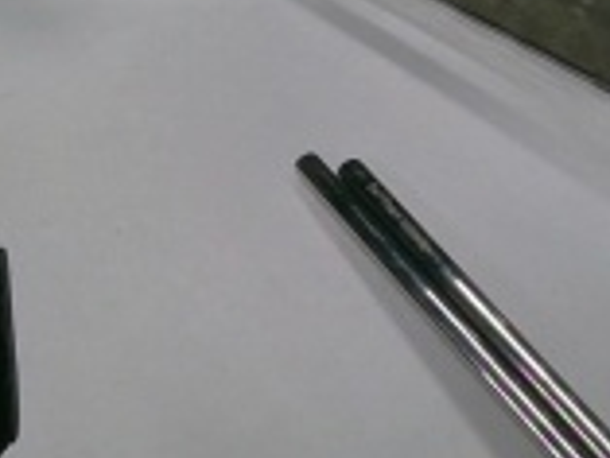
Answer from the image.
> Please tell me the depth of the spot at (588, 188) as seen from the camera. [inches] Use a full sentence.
The range from the camera to the spot at (588, 188) is 8.1 inches.
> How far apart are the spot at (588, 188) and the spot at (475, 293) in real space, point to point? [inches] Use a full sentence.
The straight-line distance between the spot at (588, 188) and the spot at (475, 293) is 1.7 inches.
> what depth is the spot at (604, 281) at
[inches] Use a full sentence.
From the viewpoint of this photo, the spot at (604, 281) is 7.2 inches away.
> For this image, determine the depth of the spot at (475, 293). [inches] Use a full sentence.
The camera depth at the spot at (475, 293) is 7.4 inches.
